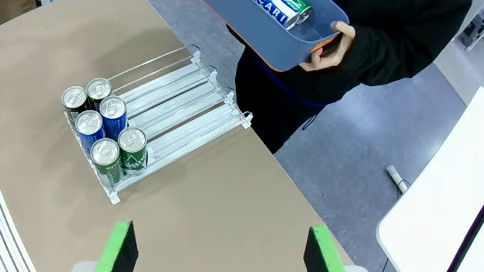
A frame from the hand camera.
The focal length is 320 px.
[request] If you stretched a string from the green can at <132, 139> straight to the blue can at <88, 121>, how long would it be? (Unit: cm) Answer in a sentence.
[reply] The blue can at <88, 121> lies at a distance from the green can at <132, 139> of about 9.1 centimeters.
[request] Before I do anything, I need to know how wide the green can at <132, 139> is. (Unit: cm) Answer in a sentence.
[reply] A gripper closing on the green can at <132, 139> needs an opening of about 4.7 centimeters.
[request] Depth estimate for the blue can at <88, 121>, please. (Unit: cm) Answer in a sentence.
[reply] The z-distance from the camera to the blue can at <88, 121> is 56.1 centimeters.
